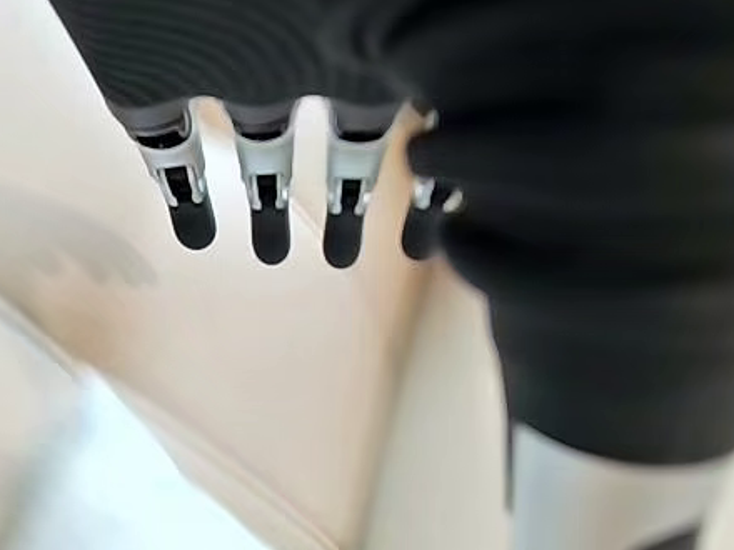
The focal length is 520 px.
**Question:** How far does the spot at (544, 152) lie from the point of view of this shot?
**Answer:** 5.5 centimeters

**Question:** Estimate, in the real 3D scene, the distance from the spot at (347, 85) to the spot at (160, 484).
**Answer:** 22.1 centimeters

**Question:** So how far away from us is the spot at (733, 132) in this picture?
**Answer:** 4.9 centimeters

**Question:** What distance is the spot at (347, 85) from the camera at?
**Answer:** 8.8 centimeters

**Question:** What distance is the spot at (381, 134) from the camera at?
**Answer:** 13.9 centimeters

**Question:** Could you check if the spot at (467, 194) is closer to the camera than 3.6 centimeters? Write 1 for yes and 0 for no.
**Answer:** 0

